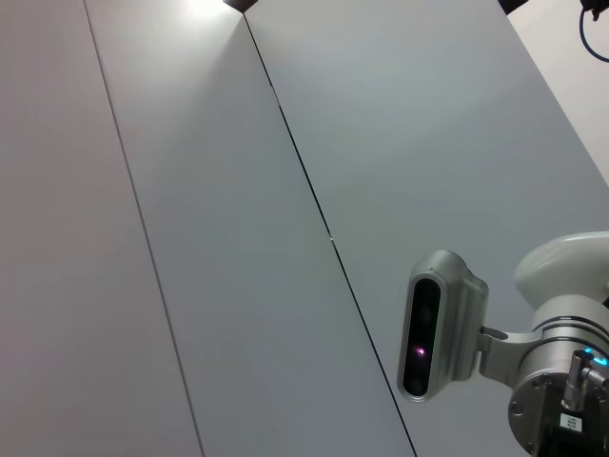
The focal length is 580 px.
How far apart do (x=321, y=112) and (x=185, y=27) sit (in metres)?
0.267

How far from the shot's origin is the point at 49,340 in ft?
1.675

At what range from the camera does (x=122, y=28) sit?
2.665ft

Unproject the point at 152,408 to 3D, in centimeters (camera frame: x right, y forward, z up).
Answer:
(-14.0, 56.1, -17.1)

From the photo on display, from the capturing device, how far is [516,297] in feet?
2.703

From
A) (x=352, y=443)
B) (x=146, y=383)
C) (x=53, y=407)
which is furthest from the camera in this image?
(x=352, y=443)

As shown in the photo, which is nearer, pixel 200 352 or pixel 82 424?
pixel 82 424

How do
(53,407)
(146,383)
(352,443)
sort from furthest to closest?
(352,443), (146,383), (53,407)

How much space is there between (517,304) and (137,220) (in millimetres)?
529

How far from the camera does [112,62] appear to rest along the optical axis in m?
0.760

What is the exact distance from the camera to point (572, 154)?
80.8 cm

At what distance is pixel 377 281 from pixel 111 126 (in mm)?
473

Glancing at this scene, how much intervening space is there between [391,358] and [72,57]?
2.044 ft

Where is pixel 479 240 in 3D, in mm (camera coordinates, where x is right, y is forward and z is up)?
(266, 857, -14)

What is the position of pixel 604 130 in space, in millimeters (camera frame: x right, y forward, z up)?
(728, 1391, 238)

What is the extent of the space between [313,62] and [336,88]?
7.3 centimetres

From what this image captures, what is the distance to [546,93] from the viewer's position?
832mm

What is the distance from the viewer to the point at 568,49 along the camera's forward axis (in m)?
1.452

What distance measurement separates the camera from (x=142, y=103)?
768mm

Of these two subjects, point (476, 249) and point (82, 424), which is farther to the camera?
point (476, 249)

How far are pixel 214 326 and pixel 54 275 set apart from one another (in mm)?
200

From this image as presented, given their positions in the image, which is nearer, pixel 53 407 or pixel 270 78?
pixel 53 407

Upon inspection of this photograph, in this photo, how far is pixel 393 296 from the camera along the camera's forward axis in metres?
0.923
